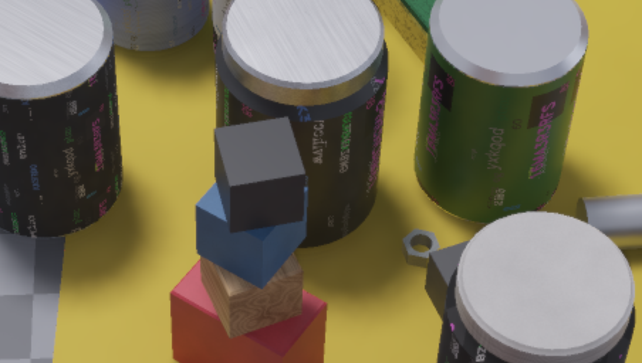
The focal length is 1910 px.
the jar @ (536, 343) or the nut @ (419, 240) nearer to camera the jar
What's the camera depth reading for the point at (547, 345)? roughly 0.768 metres
For this photo, is the block @ (259, 175) or the point at (377, 289) closer to the camera? the block @ (259, 175)
How much distance separates the camera from the point at (362, 119)? roughly 0.866 metres
The point at (419, 135) and the point at (252, 265): which one is nearer to the camera? the point at (252, 265)
